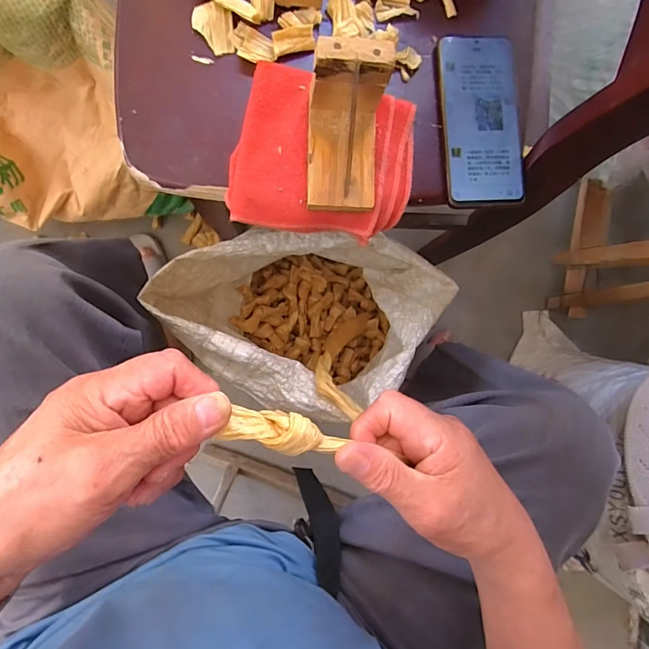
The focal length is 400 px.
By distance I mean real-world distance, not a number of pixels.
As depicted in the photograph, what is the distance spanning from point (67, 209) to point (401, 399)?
0.667 m

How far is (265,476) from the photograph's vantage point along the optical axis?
29.52 inches

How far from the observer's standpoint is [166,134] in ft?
1.207

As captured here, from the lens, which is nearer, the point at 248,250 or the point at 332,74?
the point at 332,74

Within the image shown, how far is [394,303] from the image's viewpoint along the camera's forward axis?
549mm

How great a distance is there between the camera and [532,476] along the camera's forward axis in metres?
0.338

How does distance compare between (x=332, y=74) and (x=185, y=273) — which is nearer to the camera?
(x=332, y=74)

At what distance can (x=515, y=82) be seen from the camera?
405mm

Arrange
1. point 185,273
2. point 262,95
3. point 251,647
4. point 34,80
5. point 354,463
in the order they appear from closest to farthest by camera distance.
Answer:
point 354,463 → point 251,647 → point 262,95 → point 185,273 → point 34,80

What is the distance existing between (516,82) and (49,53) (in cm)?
55.5

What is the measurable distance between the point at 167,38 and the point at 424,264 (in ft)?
1.191

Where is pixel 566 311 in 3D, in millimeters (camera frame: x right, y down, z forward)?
(477, -26, 795)

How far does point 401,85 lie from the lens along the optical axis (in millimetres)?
394

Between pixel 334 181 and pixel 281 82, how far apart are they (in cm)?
10.7

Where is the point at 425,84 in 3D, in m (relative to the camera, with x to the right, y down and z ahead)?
(0.098, -0.234, 0.393)

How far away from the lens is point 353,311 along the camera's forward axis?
69.8 cm

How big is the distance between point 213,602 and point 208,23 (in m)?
0.481

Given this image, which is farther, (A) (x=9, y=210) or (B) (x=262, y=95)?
(A) (x=9, y=210)

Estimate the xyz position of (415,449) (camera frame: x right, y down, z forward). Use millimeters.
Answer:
(54, 75, 240)

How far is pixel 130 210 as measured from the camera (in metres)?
0.695

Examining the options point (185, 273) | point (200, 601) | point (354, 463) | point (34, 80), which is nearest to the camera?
point (354, 463)

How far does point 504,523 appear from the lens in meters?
0.230

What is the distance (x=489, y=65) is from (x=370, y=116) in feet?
0.448
